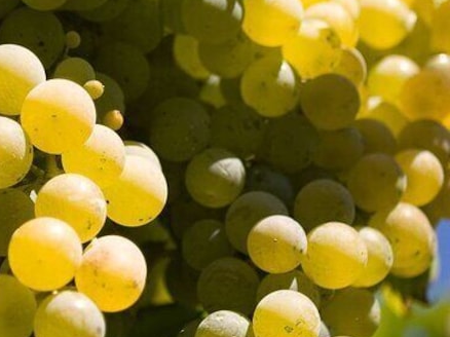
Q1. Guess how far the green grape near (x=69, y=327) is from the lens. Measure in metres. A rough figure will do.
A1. 0.35 metres

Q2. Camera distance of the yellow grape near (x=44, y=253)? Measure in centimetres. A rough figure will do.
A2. 35 centimetres

